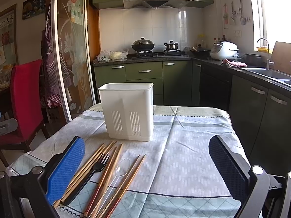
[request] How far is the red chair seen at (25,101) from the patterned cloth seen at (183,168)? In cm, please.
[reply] 116.7 centimeters
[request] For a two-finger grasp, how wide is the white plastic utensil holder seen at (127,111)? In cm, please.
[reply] 14.2 centimeters
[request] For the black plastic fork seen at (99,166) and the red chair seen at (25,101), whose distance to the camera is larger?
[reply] the red chair
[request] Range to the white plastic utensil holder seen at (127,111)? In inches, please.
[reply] 15.7 inches
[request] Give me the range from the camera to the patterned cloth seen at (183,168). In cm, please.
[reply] 31.3 centimeters
